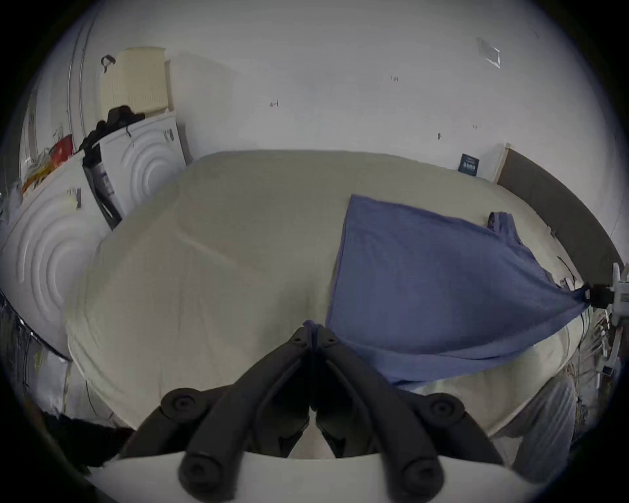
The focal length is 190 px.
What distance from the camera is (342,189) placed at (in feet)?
1.664

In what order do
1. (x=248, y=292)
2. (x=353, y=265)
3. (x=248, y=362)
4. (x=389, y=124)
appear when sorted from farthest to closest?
(x=389, y=124) → (x=353, y=265) → (x=248, y=292) → (x=248, y=362)

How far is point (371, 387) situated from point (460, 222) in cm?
50.8

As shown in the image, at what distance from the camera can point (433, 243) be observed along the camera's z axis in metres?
0.334

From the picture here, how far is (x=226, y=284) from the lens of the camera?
0.271m

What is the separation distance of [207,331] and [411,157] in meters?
1.249

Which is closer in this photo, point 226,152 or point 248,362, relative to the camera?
point 248,362

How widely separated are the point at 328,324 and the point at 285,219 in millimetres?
244

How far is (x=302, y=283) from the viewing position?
0.906ft

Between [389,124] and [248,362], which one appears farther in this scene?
[389,124]

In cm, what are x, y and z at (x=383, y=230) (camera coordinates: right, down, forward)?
(13.7, -4.3, 35.4)

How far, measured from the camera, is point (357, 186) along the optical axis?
528 mm

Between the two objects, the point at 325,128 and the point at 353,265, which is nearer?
the point at 353,265

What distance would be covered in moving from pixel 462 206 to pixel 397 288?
48.9 centimetres

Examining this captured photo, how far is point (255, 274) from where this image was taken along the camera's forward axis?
286 millimetres

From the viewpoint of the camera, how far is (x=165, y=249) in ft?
1.069

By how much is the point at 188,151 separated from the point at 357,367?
4.775 ft

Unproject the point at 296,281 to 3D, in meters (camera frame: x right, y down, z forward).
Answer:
(-0.028, 0.045, 0.278)

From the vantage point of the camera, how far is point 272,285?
273 millimetres

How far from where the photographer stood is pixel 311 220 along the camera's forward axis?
1.283 ft

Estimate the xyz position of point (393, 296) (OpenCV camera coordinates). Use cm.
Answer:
(11.7, 6.6, 25.8)

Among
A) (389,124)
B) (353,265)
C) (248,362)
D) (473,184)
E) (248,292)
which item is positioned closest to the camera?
(248,362)

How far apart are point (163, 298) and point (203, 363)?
0.487 ft
